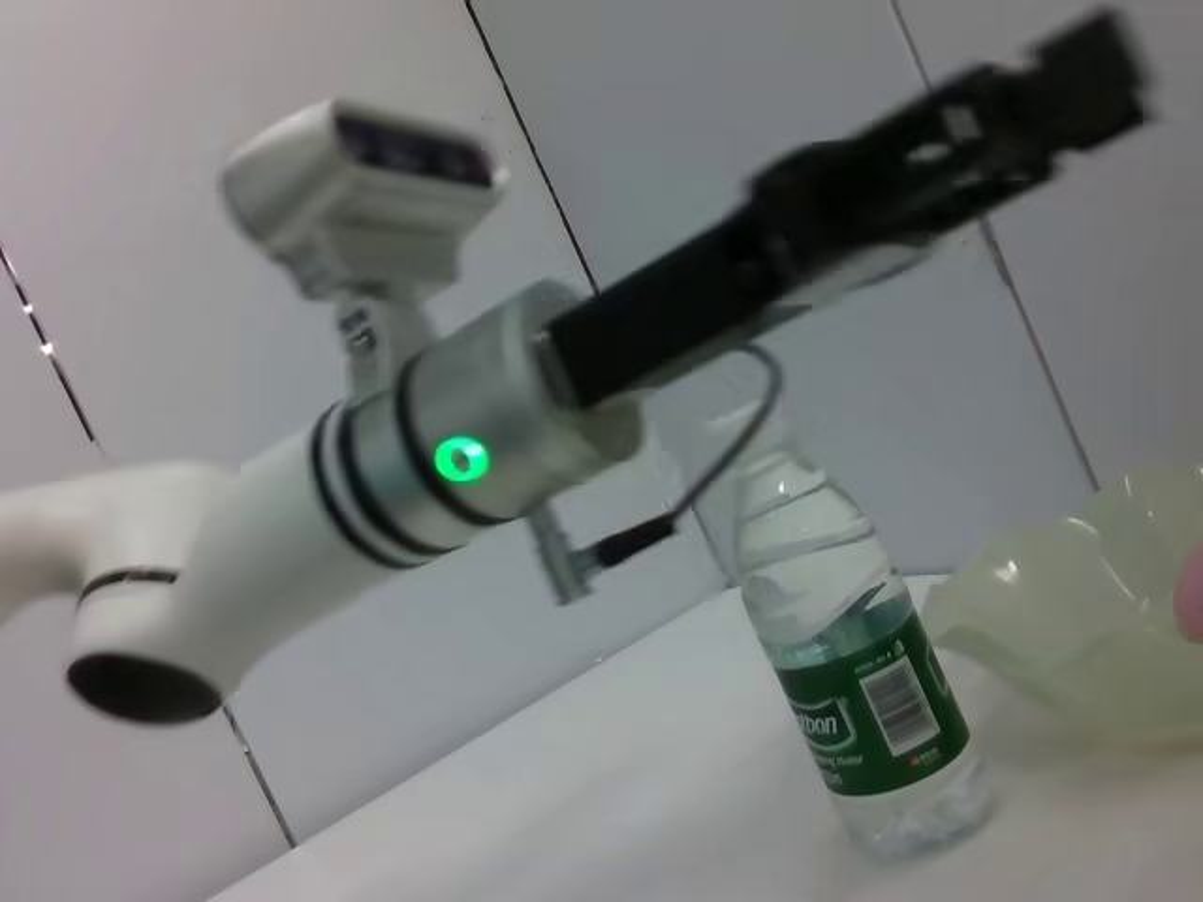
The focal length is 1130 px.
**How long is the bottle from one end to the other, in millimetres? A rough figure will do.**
162

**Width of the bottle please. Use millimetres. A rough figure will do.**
56

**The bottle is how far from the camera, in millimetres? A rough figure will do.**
413

